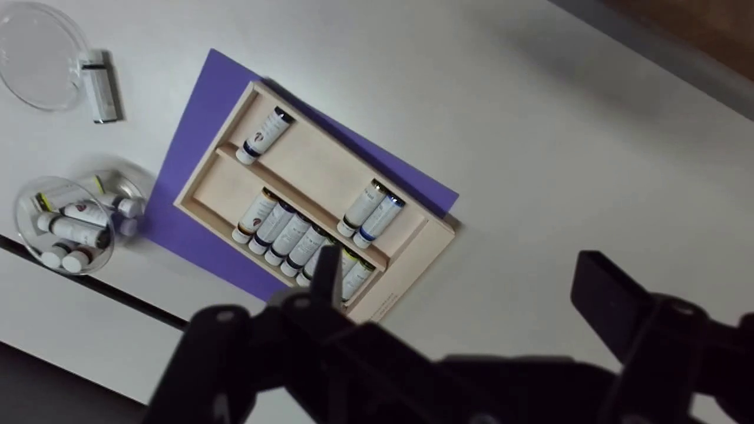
| the likely bottle @ (x=101, y=95) len | 8 cm. |
